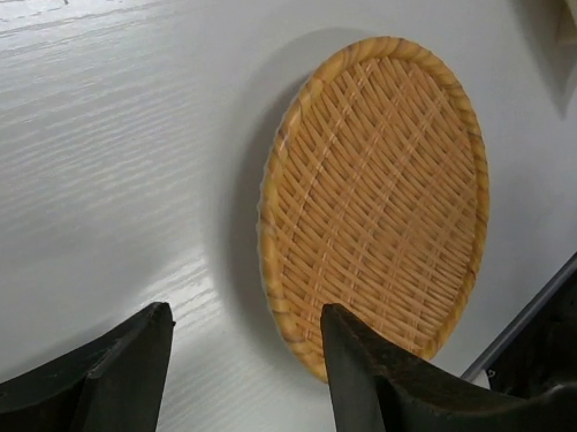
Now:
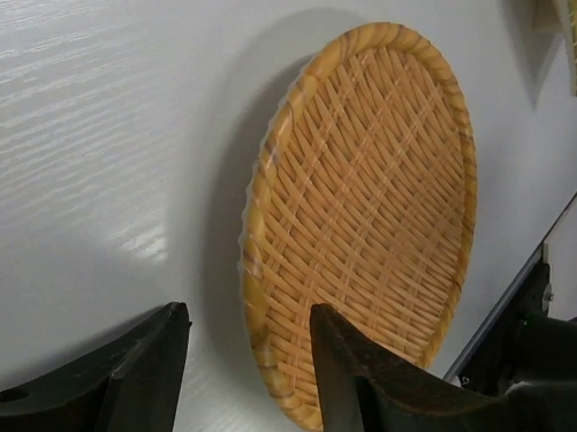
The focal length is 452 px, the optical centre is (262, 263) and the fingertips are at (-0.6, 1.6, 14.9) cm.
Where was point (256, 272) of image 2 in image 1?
[272, 232]
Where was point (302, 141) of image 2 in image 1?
[312, 132]
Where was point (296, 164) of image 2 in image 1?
[307, 150]
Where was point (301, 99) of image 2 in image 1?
[309, 97]
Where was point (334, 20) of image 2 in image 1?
[343, 37]
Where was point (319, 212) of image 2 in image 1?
[331, 194]
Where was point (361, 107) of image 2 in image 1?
[368, 107]
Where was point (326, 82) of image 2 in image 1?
[333, 85]
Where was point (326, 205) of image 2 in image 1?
[338, 188]
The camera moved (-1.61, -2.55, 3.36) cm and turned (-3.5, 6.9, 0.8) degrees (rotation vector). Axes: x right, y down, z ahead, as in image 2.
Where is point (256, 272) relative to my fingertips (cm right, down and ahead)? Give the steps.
Same point in image 1: (272, 232)
Lens distortion: small
Without the rotation = (272, 232) rotated by (3.5, -6.9, -0.8) degrees = (217, 204)
Disparity in y = 204 - 272 = -68 px
Pixels from centre = 204 - 263 = -59 px
Depth = (focal length * move down - pixels from centre * move ahead) / disparity = (452 * (-2.55) - (-59) * 3.36) / (-68) = (-1152.6 - (-198.24)) / (-68) = -954.36 / (-68) = 14.0 cm
Right of the camera = (x - centre x) * depth / focal length = (256 - 262) * 14.0 / 452 = -0.2 cm
Down from the camera = (y - centre y) * depth / focal length = (272 - 263) * 14.0 / 452 = 0.3 cm
From the fingertips = (right, down, depth) - fingertips = (-0.2, 0.3, 14.0) - (-0.6, 1.6, 14.9) = (0.4, -1.3, -0.9) cm
Between the fingers? maybe
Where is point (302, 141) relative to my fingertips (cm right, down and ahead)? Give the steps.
Same point in image 1: (312, 132)
Lens distortion: small
Without the rotation = (312, 132) rotated by (3.5, -6.9, -0.8) degrees = (256, 102)
Disparity in x = 256 - 302 = -46 px
Pixels from centre = 256 - 262 = -6 px
Depth = (focal length * move right - pixels from centre * move ahead) / disparity = (452 * (-1.61) - (-6) * 3.36) / (-46) = (-727.72 - (-20.16)) / (-46) = -707.56 / (-46) = 15.4 cm
Right of the camera = (x - centre x) * depth / focal length = (302 - 262) * 15.4 / 452 = 1.4 cm
Down from the camera = (y - centre y) * depth / focal length = (141 - 263) * 15.4 / 452 = -4.2 cm
From the fingertips = (right, down, depth) - fingertips = (1.4, -4.2, 15.4) - (-0.6, 1.6, 14.9) = (2.0, -5.8, 0.5) cm
Between the fingers? no
